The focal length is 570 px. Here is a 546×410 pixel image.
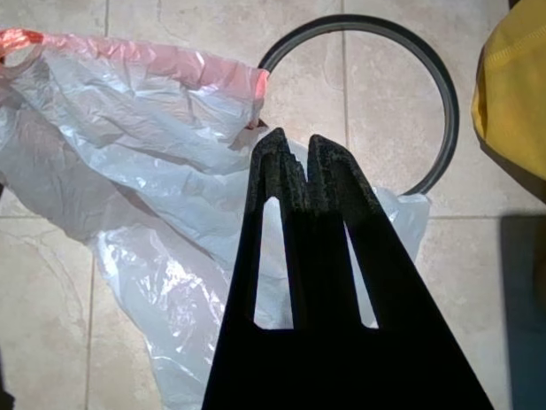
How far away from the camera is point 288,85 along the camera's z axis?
725 mm

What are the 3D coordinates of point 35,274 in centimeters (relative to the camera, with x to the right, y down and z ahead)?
(-28.7, 8.4, 68.9)

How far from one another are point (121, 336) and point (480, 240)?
18.03 inches

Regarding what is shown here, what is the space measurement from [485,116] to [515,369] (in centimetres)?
31.0

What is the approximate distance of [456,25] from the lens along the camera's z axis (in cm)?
74.4

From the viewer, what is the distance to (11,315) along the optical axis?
0.68m

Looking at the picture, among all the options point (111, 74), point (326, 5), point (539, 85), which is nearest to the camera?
point (111, 74)

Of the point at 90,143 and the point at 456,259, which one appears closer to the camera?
the point at 90,143

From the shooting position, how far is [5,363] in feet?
2.22

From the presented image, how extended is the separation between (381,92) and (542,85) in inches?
7.42

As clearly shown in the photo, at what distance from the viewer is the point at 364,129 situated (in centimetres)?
72.4

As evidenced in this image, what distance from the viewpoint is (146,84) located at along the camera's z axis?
15.88 inches

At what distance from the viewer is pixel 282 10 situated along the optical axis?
2.405ft

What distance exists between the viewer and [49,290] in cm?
68.7

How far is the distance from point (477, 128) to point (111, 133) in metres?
0.49

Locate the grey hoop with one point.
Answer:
(356, 19)

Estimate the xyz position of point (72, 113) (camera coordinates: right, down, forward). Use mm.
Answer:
(-148, -67, 415)

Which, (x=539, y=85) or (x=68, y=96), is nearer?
(x=68, y=96)
